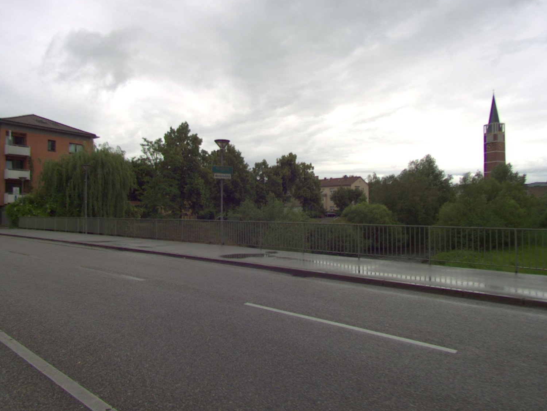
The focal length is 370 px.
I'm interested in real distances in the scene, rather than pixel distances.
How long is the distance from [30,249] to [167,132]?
37.1 metres

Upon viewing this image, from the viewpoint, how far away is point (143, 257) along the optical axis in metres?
11.9

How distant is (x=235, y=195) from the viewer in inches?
2171

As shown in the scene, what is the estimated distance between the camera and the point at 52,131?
4386cm

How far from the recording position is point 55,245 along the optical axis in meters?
16.3

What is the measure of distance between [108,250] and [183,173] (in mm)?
34066

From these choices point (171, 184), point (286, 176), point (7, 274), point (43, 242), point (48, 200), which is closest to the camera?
point (7, 274)

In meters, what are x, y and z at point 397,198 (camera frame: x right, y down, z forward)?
(22.72, -1.37, 69.36)

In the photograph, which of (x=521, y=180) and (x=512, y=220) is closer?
(x=512, y=220)

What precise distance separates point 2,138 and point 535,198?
78.2m

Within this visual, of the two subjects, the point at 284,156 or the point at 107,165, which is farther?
the point at 284,156

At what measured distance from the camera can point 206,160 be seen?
162 feet

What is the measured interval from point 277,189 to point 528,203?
40149 millimetres

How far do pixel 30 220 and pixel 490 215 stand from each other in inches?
2023

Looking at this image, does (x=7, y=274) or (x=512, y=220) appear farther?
(x=512, y=220)

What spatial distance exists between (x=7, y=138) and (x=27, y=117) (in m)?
5.73

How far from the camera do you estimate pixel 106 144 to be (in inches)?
1498

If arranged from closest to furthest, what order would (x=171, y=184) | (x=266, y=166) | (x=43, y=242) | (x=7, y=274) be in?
1. (x=7, y=274)
2. (x=43, y=242)
3. (x=171, y=184)
4. (x=266, y=166)

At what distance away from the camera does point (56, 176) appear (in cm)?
3215

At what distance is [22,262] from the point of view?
407 inches

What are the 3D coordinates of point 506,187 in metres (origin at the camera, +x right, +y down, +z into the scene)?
(37.45, -2.85, 62.12)

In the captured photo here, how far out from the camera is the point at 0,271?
8.63 meters

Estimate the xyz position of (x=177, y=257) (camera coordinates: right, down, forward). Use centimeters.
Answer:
(-319, 165, 1190)
